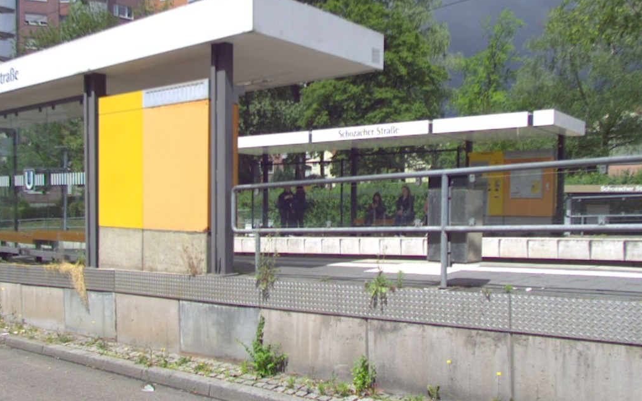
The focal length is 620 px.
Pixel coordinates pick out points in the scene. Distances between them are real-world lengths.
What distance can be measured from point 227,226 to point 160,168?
45.8 inches

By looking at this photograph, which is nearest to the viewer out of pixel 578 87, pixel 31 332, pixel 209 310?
pixel 209 310

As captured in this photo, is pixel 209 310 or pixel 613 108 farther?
pixel 613 108

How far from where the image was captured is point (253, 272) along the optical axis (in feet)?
21.8

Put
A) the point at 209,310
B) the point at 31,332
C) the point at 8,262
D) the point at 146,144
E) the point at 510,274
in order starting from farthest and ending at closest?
the point at 8,262 > the point at 31,332 > the point at 146,144 > the point at 209,310 > the point at 510,274

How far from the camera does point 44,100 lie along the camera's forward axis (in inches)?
376

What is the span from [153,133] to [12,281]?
3.77 metres

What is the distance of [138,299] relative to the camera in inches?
272

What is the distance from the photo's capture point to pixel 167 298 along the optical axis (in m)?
6.61

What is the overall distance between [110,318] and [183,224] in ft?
5.82

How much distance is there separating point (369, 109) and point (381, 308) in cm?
3263

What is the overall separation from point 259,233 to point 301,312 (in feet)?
2.91

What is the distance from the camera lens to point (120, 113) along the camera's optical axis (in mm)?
7174

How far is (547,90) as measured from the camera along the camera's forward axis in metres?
37.5

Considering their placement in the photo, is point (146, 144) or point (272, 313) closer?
point (272, 313)

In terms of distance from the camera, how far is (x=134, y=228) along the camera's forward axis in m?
7.05

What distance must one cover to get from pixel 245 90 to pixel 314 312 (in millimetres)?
2591

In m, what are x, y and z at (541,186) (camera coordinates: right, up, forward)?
(5.17, 0.30, 15.04)

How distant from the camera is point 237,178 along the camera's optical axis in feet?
21.4

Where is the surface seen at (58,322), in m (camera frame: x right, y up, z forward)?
(-3.54, -1.59, 8.01)

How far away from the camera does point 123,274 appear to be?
7040 millimetres

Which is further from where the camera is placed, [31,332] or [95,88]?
[31,332]

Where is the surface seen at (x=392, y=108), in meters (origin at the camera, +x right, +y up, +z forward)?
(3.97, 5.07, 35.64)
